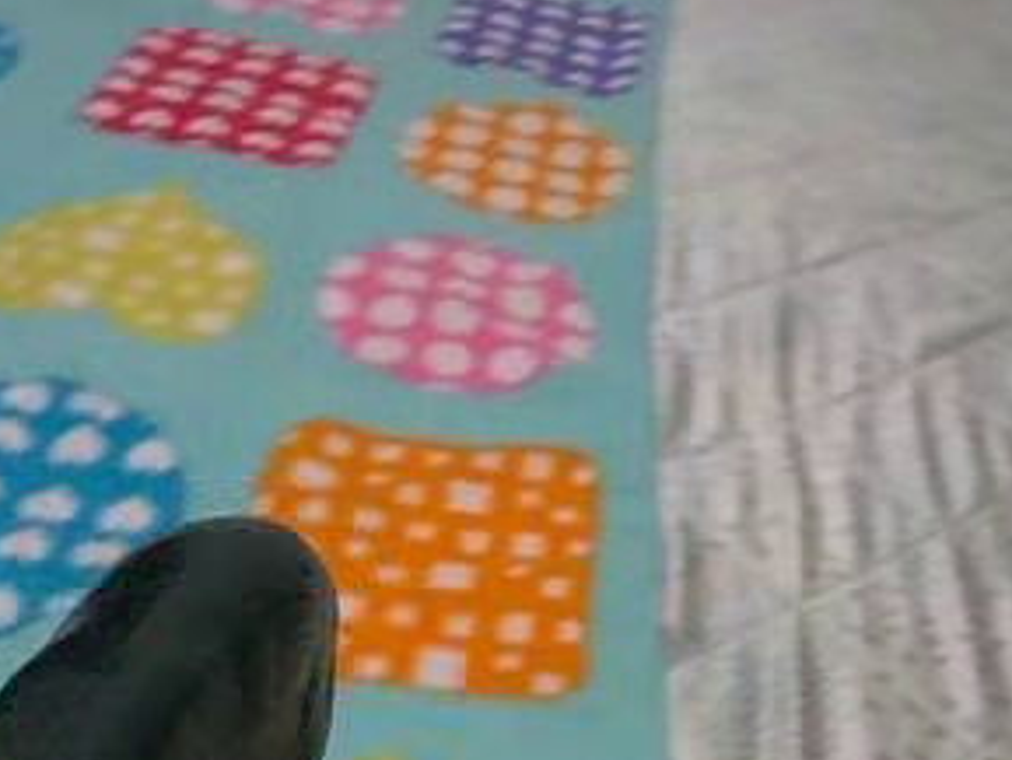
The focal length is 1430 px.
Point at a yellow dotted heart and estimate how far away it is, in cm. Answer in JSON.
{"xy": [148, 260], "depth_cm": 65.2}
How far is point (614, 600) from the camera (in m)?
0.554
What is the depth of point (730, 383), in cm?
68.7
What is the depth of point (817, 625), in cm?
57.6
